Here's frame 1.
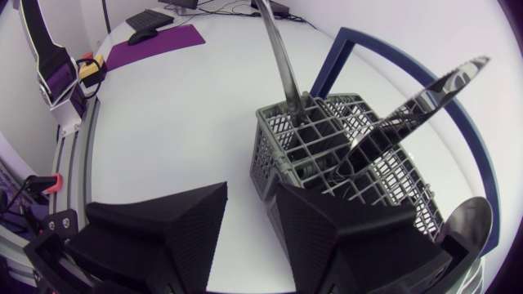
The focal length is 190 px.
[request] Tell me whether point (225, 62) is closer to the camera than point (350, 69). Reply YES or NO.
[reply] YES
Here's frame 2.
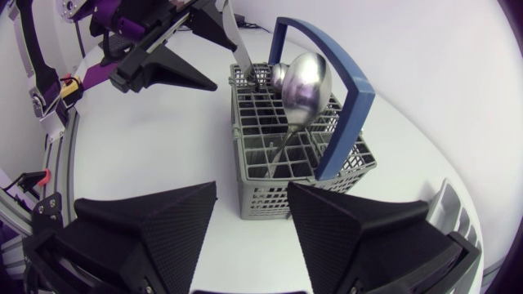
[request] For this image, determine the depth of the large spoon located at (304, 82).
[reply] 13.9 centimeters
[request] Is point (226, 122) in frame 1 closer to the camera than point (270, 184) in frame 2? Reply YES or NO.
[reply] NO
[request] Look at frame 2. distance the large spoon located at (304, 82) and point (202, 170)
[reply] 21.4 centimeters
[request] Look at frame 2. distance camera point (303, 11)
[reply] 66.0 centimeters
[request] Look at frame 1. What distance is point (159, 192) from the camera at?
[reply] 22.8 centimeters
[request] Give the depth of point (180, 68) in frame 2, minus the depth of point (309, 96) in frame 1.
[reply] -2.5 centimeters
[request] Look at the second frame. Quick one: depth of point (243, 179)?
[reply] 15.5 centimeters
